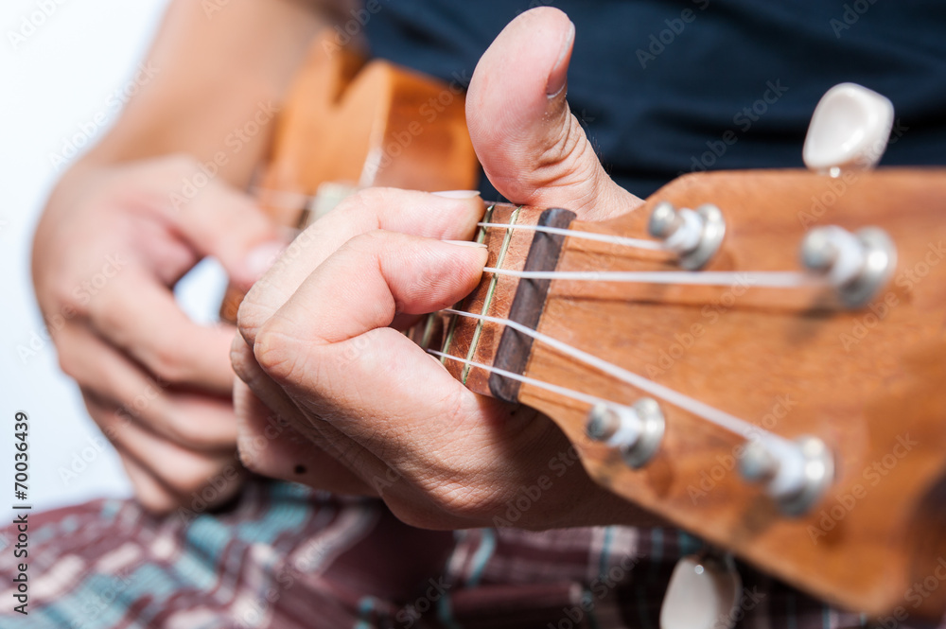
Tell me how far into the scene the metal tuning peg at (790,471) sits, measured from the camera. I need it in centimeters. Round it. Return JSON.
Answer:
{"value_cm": 17}
